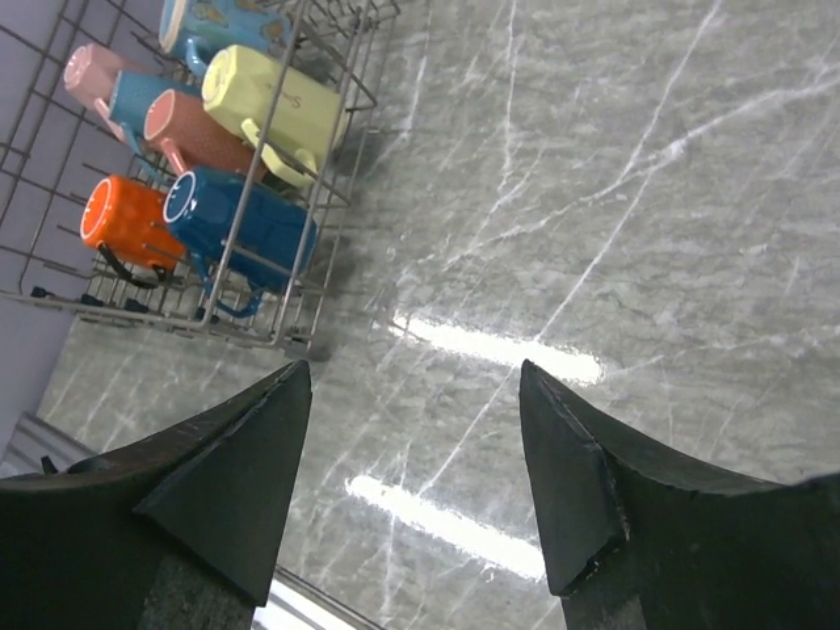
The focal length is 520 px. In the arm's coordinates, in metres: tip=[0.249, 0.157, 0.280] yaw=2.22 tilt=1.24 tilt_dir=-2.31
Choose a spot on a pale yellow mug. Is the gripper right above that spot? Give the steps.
Pale yellow mug: at (240, 79)
Spot straight below the gripper: (596, 440)
Error right in the picture ≈ -0.232 m
Error up in the picture ≈ 0.293 m
Picture right, in the arm's axes = (cos(yaw), sin(yaw)) = (cos(2.22), sin(2.22)) = (-0.605, 0.797)
Picture up, in the arm's axes = (-sin(yaw), cos(yaw)) = (-0.797, -0.605)
Move = error right · picture right + error up · picture up = -0.232 · (-0.605, 0.797) + 0.293 · (-0.797, -0.605) = (-0.093, -0.362) m
Goal = tip + move = (0.249, 0.157) + (-0.093, -0.362) = (0.156, -0.205) m
Length of the move = √((-0.093)² + (-0.362)²) = 0.374 m
Lined up (within 0.02 m)? 0.374 ≥ 0.02, so no
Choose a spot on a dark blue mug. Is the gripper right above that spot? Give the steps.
Dark blue mug: at (200, 206)
Spot straight below the gripper: (596, 440)
Error right in the picture ≈ -0.256 m
Error up in the picture ≈ 0.177 m
Picture right, in the arm's axes = (cos(yaw), sin(yaw)) = (cos(2.22), sin(2.22)) = (-0.605, 0.797)
Picture up, in the arm's axes = (-sin(yaw), cos(yaw)) = (-0.797, -0.605)
Move = error right · picture right + error up · picture up = -0.256 · (-0.605, 0.797) + 0.177 · (-0.797, -0.605) = (0.014, -0.311) m
Goal = tip + move = (0.249, 0.157) + (0.014, -0.311) = (0.263, -0.154) m
Length of the move = √(0.014² + (-0.311)²) = 0.311 m
Lined up (within 0.02 m)? 0.311 ≥ 0.02, so no
